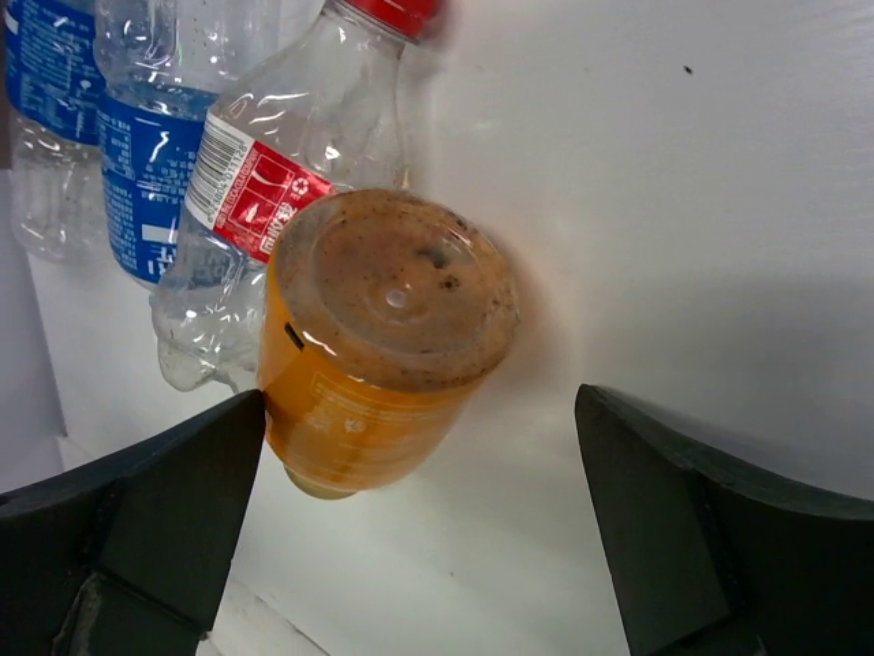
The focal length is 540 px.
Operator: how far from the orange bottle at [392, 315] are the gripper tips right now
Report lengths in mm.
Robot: 32 mm.
